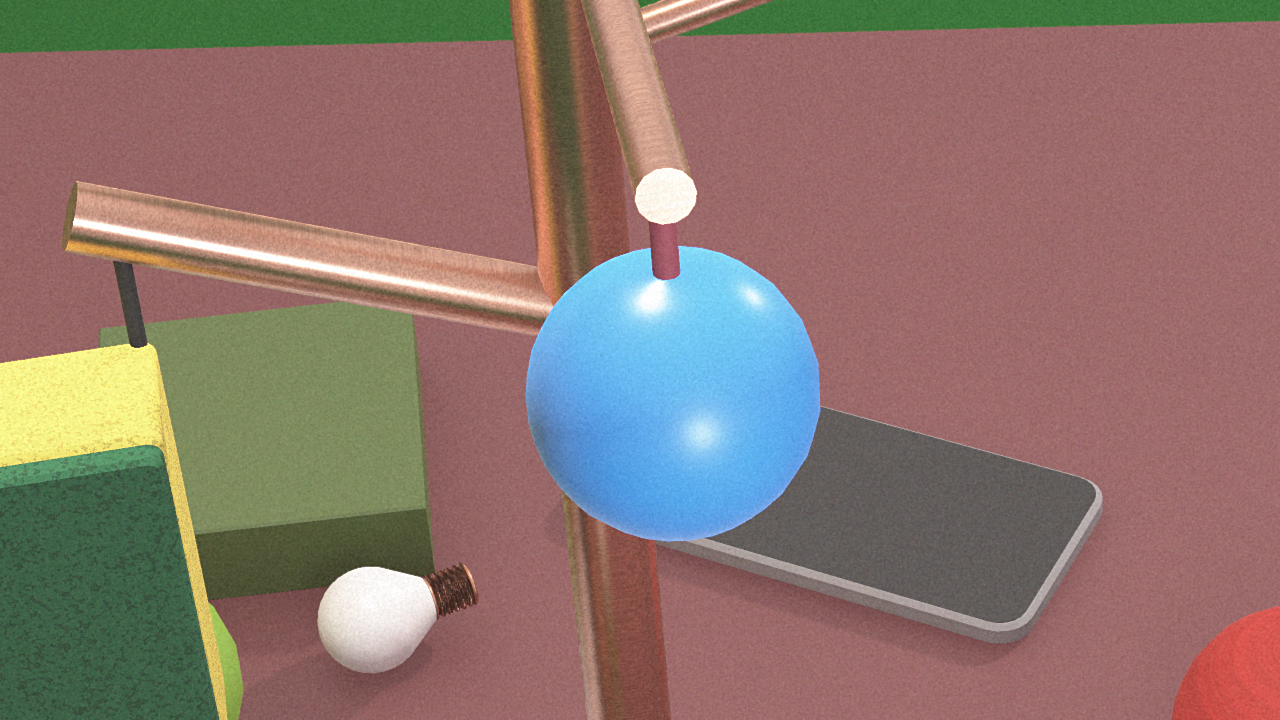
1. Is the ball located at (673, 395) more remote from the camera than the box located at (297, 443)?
no
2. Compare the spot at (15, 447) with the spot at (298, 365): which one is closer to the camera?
Of the spot at (15, 447) and the spot at (298, 365), nearest the camera position is the spot at (15, 447).
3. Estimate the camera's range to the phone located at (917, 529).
Seen from the camera, the phone located at (917, 529) lies at a depth of 108.8 cm.
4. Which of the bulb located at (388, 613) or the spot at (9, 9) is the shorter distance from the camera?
Measured from the camera, the closer of the bulb located at (388, 613) and the spot at (9, 9) is the bulb located at (388, 613).
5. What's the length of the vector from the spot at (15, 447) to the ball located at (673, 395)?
The distance from the spot at (15, 447) to the ball located at (673, 395) is 24.2 cm.
